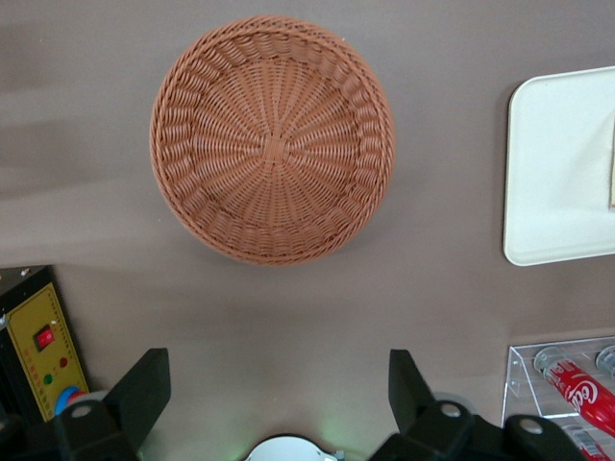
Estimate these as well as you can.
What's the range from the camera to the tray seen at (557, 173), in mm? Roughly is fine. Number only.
522
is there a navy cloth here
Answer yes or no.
No.
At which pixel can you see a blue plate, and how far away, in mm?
Can't see any blue plate.
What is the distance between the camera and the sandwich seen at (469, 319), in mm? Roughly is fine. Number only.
Not in frame.
